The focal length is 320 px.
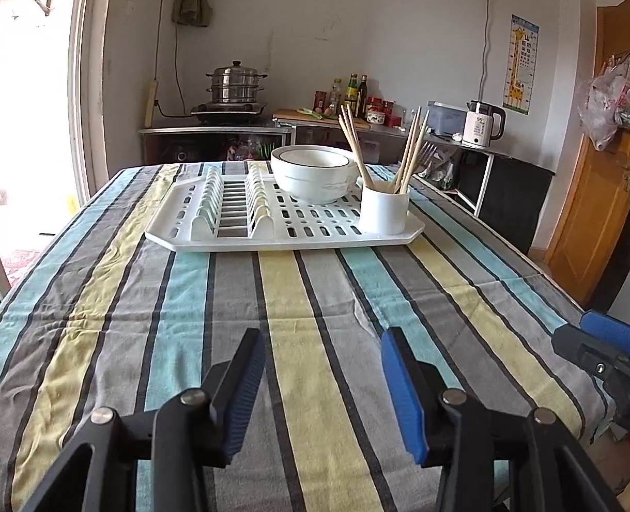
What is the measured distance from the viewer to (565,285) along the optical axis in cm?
150.4

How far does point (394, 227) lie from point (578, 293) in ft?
5.33

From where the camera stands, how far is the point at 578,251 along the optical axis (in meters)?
1.42

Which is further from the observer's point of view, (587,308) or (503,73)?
(503,73)

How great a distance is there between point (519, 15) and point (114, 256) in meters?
2.40

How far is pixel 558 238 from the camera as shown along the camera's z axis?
1774 mm

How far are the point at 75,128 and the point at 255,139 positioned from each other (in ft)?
2.71

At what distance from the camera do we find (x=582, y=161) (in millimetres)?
1483

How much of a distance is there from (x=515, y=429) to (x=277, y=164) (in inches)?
18.47

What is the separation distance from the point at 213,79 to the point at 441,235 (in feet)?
4.52

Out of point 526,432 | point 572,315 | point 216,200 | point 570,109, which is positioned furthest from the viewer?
point 570,109

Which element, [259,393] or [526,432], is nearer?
[526,432]

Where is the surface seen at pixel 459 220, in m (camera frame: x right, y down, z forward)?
(0.268, -0.066, 0.546)

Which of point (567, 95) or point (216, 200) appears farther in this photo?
point (567, 95)

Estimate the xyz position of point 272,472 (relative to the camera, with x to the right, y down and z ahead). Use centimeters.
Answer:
(-2.7, 13.3, 16.1)

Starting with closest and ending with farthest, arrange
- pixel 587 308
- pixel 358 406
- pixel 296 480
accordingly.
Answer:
1. pixel 296 480
2. pixel 358 406
3. pixel 587 308

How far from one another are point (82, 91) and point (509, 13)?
2.37 meters

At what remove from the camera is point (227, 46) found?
147.7cm

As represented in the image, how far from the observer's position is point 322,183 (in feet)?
1.54

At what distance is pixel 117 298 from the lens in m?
0.28

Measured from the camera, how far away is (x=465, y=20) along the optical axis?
1.36 meters

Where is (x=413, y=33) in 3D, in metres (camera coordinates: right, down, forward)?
(0.561, -1.287, 1.444)

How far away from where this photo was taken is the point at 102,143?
101.7 centimetres
